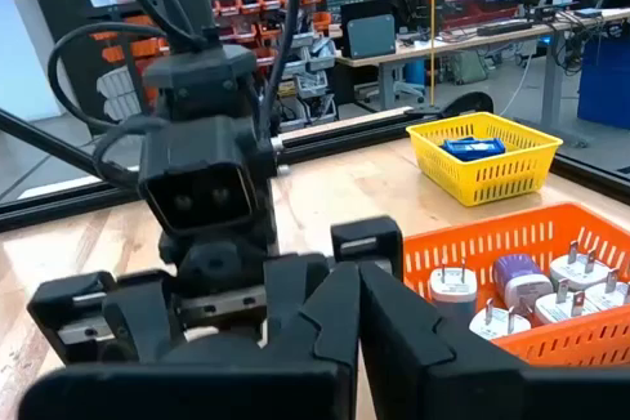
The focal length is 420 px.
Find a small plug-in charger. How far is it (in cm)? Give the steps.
Location: (577, 267)
Edge pixels: (563, 255), (593, 285)
Apparent size = sqrt((593 - 563)^2 + (285 - 255)^2) = 42 px
Real size ≈ 2.9 cm
Distance from the camera = focal length * real size / apparent size = 420 * 2.9 / 42 = 29.0 cm
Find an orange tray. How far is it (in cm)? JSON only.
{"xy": [617, 335], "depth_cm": 22.3}
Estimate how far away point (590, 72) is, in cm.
266.4
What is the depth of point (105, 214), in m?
0.575
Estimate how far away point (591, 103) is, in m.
2.743
